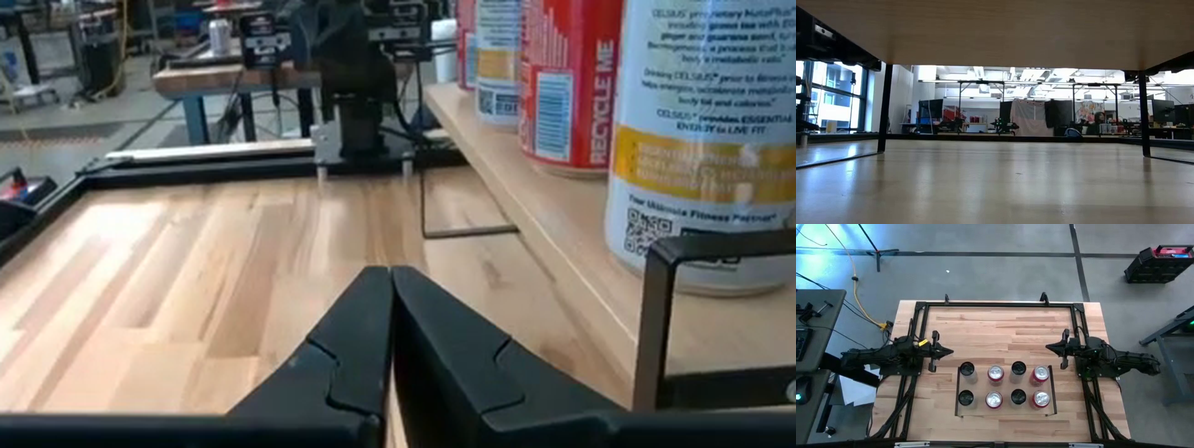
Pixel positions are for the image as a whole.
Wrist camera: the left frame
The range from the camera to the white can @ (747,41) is fifteen centimetres.
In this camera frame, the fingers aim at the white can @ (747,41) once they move up.
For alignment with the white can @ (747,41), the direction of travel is right.
